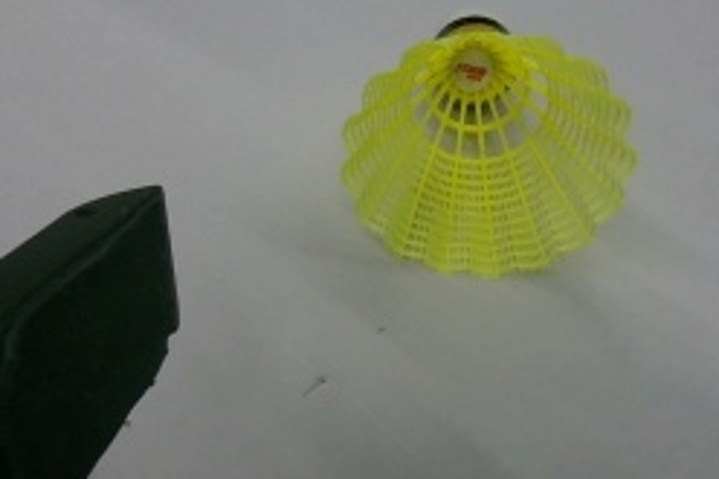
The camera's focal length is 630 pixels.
- the yellow shuttlecock at 491,155 width (real): 63 mm
- camera range to the yellow shuttlecock at 491,155: 177 mm
